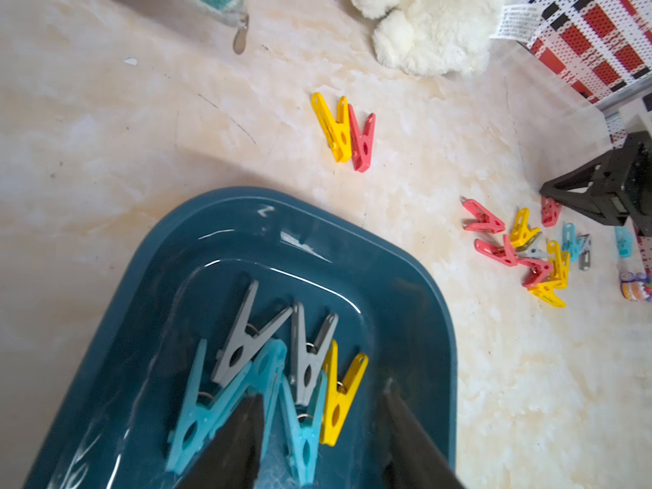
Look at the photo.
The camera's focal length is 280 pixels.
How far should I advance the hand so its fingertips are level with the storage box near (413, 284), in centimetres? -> 7.7 cm
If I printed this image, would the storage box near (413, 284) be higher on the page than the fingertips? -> yes
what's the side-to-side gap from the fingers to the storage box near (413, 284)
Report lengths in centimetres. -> 5.5 cm to the right
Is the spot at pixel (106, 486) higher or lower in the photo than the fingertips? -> lower
